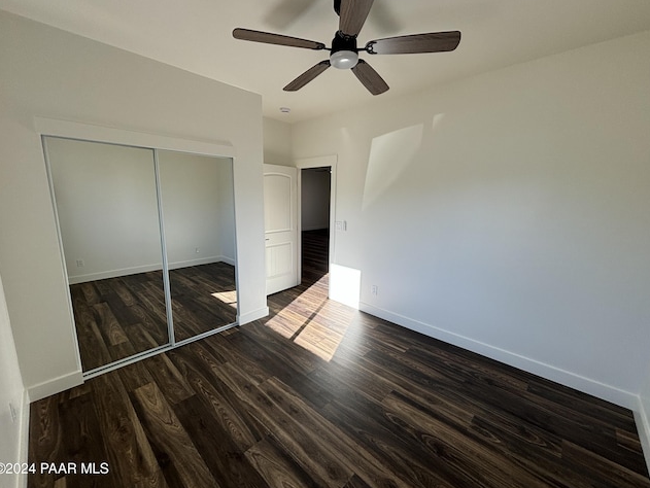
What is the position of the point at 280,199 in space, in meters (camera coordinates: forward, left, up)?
(3.96, 0.69, 0.70)

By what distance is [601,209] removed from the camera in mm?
1973

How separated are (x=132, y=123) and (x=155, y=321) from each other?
194cm

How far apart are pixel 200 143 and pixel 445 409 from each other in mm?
3180

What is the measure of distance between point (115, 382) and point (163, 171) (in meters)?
1.88

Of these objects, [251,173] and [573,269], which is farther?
[251,173]

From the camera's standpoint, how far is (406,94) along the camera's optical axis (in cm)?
283

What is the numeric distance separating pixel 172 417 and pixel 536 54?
12.8ft

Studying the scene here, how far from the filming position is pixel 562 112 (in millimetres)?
2039

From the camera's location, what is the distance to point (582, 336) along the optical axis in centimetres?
213

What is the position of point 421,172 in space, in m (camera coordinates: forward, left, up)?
(2.82, -1.06, 0.79)

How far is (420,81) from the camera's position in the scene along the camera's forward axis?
2.54 metres

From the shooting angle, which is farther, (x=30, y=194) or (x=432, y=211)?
(x=432, y=211)

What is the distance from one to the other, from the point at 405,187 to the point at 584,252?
1.63m

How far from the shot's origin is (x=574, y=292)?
2128 millimetres

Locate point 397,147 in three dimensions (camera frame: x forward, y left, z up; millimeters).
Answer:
(2975, -836, 1121)

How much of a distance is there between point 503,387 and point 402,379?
851 mm

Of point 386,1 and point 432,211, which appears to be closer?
point 386,1

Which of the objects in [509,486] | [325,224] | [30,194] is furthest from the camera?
[325,224]

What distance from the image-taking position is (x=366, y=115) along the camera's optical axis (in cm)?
320

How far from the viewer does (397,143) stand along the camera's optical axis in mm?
2967

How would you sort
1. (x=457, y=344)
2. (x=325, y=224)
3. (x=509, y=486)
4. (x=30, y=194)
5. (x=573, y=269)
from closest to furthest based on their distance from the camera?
1. (x=509, y=486)
2. (x=30, y=194)
3. (x=573, y=269)
4. (x=457, y=344)
5. (x=325, y=224)

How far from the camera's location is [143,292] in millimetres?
2607
